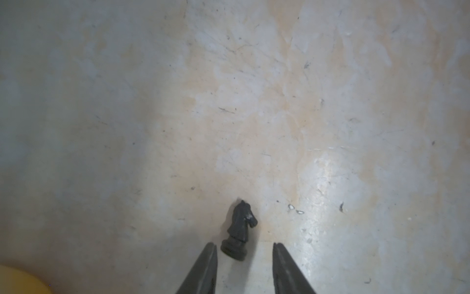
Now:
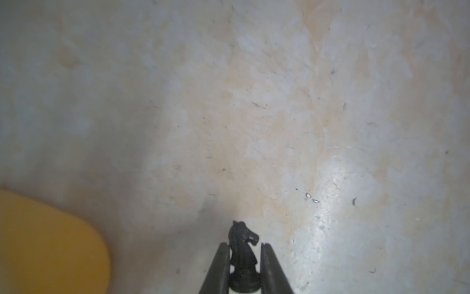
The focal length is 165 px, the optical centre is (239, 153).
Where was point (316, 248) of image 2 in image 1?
[305, 265]
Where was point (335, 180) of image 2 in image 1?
[319, 186]
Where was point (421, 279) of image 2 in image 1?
[419, 282]
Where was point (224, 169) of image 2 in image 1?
[192, 188]
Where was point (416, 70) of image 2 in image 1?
[394, 57]
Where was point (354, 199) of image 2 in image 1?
[341, 205]
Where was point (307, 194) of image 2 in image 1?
[290, 205]
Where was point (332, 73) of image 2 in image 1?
[305, 66]
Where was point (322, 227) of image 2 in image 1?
[309, 240]
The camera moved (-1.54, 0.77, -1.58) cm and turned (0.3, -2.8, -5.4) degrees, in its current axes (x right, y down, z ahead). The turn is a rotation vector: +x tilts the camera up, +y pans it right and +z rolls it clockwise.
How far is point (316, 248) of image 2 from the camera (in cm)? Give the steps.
In image 1: (305, 265)
Lens distortion: small, but non-square pixels can throw off triangulation
Estimated depth ≈ 12.1 cm
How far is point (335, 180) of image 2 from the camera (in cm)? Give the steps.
In image 1: (319, 186)
Lens distortion: small
With the camera's turn undone = (319, 186) rotated by (-0.3, 2.8, 5.4) degrees = (326, 196)
Shift in y = 196 − 180 = 16 px
Pixels from centre = 196 − 153 = 43 px
Depth = (focal length × move down − pixels from centre × move ahead) / shift = (165 × 0.77 − 43 × (-1.58)) / 16 = (127.05 − (-67.94)) / 16 = 194.99 / 16 = 12.2 cm
